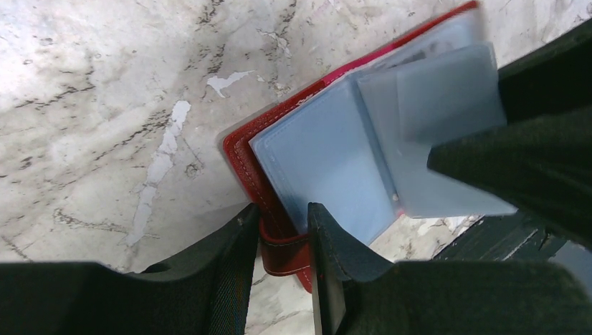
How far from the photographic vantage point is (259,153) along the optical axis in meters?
0.140

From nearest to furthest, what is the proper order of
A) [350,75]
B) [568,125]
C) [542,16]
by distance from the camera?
[568,125] < [350,75] < [542,16]

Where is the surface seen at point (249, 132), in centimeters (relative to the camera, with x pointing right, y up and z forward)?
(-2.1, 1.6, 14.0)

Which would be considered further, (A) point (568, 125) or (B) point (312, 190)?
(B) point (312, 190)

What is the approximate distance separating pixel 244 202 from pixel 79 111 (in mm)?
74

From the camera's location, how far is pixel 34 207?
0.109 meters

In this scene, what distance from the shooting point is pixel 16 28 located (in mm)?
97

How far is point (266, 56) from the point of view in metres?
0.137

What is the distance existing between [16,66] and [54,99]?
0.50 inches

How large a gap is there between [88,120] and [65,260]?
0.054 metres

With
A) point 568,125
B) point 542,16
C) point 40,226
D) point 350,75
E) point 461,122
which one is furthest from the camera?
point 542,16

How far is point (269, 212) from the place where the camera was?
0.152m

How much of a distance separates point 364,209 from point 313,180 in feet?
0.129

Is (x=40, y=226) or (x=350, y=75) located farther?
(x=350, y=75)

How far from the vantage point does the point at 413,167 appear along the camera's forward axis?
0.164 metres

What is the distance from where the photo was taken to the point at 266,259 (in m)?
0.152

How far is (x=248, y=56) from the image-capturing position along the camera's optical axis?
0.438 ft

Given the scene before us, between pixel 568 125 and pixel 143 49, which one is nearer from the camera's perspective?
pixel 568 125

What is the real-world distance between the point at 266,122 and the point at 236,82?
0.022 meters

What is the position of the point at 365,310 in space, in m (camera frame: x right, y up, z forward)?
(0.011, -0.022, 0.047)

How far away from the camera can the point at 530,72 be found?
0.119 m

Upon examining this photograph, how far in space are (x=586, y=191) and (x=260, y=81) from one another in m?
0.125

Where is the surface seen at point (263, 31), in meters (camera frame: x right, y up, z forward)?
(-0.014, 0.059, 0.134)
